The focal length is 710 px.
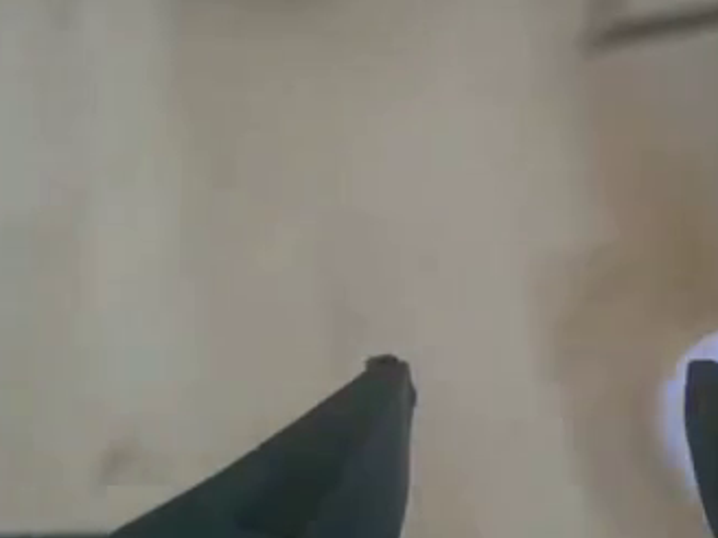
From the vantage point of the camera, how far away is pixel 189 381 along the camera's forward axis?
12.15 inches

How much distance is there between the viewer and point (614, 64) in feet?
1.165

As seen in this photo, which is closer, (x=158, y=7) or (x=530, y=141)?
(x=530, y=141)

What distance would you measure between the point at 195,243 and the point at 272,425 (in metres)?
0.091

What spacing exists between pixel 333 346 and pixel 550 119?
155 millimetres

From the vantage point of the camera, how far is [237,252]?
1.088ft

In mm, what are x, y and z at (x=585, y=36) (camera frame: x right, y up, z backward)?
(120, 124, -365)

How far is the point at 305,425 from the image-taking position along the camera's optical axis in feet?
0.279

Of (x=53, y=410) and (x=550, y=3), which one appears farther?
(x=550, y=3)

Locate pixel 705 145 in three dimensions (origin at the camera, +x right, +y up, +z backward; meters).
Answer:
(0.171, 0.062, -0.330)

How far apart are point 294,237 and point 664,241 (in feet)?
0.556

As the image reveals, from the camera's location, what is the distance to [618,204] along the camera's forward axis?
0.322 metres

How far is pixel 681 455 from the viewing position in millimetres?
270

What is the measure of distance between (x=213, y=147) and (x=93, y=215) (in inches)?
2.40

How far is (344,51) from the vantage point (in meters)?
0.374

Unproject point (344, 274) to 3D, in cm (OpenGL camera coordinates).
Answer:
(-0.5, -0.3, -32.1)

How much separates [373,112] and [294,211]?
2.55 inches

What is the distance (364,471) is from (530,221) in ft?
0.851

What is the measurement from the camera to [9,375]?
31.8 centimetres

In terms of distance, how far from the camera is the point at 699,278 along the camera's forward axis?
0.302 m
